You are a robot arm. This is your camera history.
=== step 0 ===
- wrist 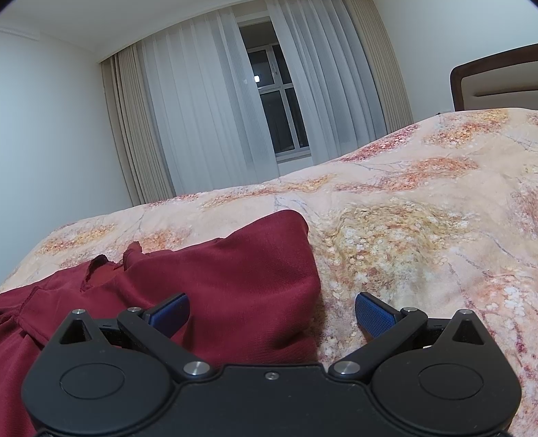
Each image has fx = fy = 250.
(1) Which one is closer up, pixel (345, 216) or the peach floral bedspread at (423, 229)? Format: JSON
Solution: {"result": "peach floral bedspread at (423, 229)"}
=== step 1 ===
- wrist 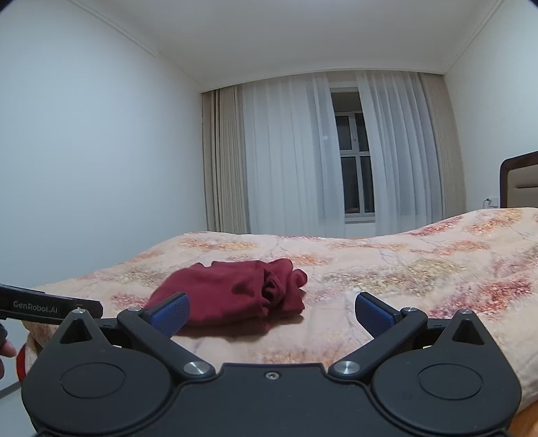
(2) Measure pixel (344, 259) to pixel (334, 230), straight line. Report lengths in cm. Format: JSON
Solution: {"result_cm": 228}
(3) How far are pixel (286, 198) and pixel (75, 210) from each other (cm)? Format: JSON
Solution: {"result_cm": 222}
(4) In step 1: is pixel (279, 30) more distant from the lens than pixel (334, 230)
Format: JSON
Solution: {"result": false}
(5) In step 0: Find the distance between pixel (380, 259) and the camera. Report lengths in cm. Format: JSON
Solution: {"result_cm": 17}
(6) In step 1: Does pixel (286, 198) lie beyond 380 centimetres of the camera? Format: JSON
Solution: {"result": false}
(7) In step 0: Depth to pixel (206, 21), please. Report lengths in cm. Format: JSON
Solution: {"result_cm": 214}
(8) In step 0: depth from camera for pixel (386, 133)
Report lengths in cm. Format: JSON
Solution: {"result_cm": 245}
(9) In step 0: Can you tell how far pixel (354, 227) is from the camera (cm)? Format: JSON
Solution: {"result_cm": 23}
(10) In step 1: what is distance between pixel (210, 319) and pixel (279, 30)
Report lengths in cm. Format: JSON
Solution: {"result_cm": 270}
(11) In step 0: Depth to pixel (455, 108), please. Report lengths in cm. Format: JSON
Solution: {"result_cm": 137}
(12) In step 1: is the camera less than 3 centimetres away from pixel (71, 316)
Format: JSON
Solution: {"result": false}
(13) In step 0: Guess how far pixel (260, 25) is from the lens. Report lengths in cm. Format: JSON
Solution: {"result_cm": 229}
